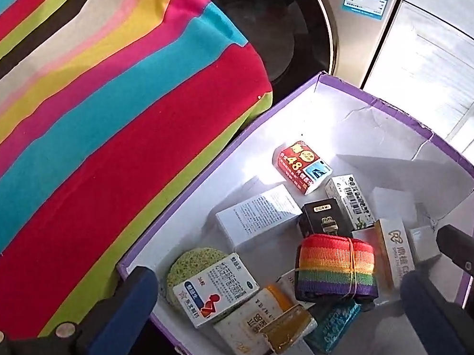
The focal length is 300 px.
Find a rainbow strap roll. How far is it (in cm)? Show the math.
Pixel: (336, 272)
Edge pixels: (335, 235), (336, 298)
Size in pixels = sqrt((336 - 335)**2 + (298 - 235)**2) = 63 px
True size ~ 5.6 cm
Distance from the camera = focal length * true size / size in pixels = 300 * 5.6 / 63 = 26.7 cm
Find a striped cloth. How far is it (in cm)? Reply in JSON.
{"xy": [37, 135], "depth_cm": 18.5}
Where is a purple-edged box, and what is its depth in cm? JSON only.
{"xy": [390, 112], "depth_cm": 31.2}
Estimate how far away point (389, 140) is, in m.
0.338
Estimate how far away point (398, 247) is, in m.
0.285
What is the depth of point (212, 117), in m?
0.221
